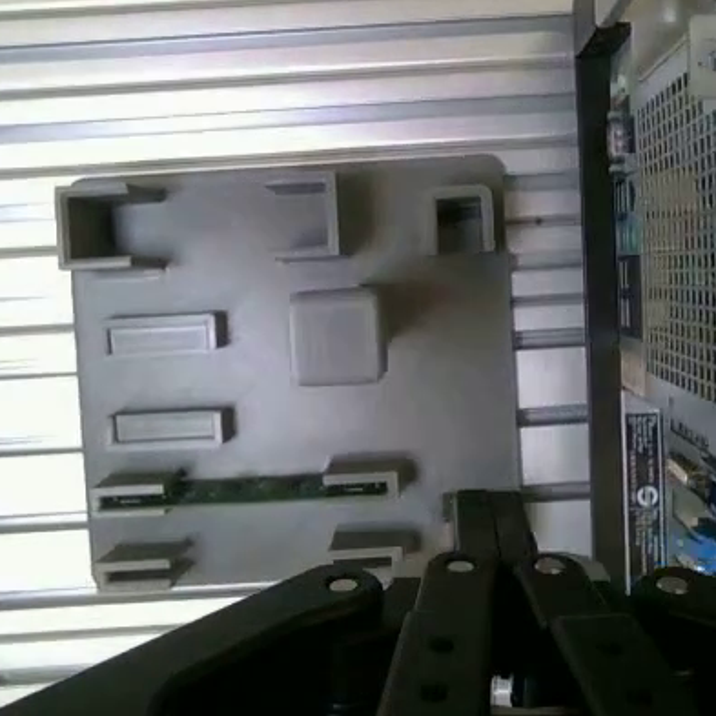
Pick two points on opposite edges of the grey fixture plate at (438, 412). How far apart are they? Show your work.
Physical size ≈ 21.6 cm
Opposite edges: (81, 387), (512, 358)
Apparent size = √((512 - 81)² + (387 - 358)²) = 432 px
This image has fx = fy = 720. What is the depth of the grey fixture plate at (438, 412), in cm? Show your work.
Depth = focal length × physical size / apparent size = 720 × 21.6 / 432 = 36.0 cm
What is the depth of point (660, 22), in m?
0.27
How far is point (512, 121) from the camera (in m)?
0.36
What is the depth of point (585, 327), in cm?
35.5
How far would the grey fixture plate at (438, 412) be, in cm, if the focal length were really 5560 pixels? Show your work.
Depth = focal length × physical size / apparent size = 5560 × 21.6 / 432 = 278.0 cm
